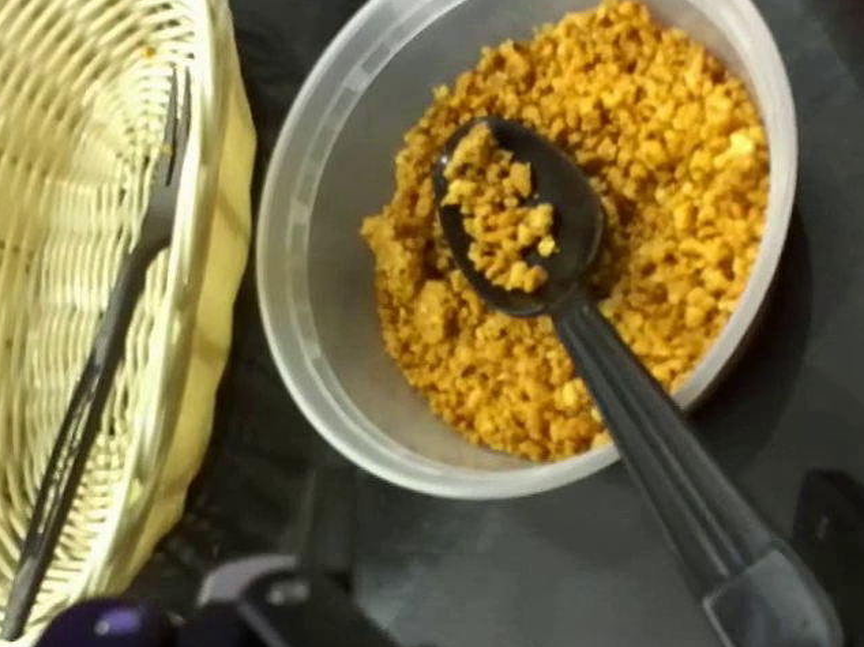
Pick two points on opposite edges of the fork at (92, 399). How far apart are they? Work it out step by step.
Real span ≈ 16.0 cm
Edge pixels: (16, 637), (187, 105)
Span in pixels = √((187 - 16)² + (637 - 105)²) = 559 px
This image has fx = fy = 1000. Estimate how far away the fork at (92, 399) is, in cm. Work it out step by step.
Distance from the camera = focal length × real span / span in pixels = 1000 × 16.0 / 559 = 28.6 cm
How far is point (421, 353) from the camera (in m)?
0.248
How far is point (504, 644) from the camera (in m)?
0.234
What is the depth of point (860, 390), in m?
0.197
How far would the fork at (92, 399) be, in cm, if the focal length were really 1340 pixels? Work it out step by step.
Distance from the camera = focal length × real span / span in pixels = 1340 × 16.0 / 559 = 38.4 cm
